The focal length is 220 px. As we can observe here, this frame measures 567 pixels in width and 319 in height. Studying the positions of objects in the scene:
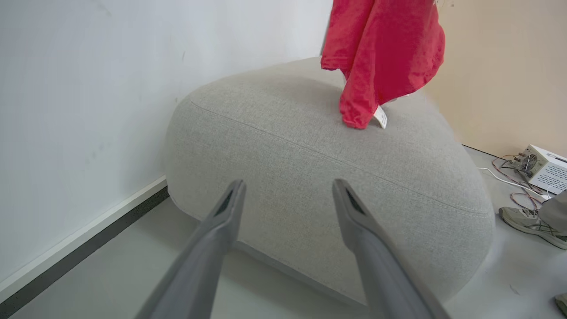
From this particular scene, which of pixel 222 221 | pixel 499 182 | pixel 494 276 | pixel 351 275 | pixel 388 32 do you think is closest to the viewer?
pixel 222 221

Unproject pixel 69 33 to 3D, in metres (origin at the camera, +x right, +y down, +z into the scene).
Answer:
(-0.295, -0.187, 0.276)

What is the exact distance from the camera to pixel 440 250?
0.28 m

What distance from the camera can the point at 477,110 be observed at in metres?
1.25

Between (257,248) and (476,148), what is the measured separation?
163.0 cm

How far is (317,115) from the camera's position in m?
0.35

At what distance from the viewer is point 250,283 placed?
1.501ft

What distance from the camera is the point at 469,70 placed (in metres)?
1.17

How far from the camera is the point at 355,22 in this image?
0.983 ft

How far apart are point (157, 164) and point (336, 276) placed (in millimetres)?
480

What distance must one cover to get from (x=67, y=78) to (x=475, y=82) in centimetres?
171.3

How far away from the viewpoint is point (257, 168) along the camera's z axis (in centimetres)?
32.5

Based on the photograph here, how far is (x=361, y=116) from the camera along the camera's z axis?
33.0 centimetres

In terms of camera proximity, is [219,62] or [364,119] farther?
[219,62]

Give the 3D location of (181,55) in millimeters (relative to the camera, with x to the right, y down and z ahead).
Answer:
(-226, -253, 471)

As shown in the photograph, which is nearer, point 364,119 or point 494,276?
point 364,119

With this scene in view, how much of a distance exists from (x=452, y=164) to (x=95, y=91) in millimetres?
575
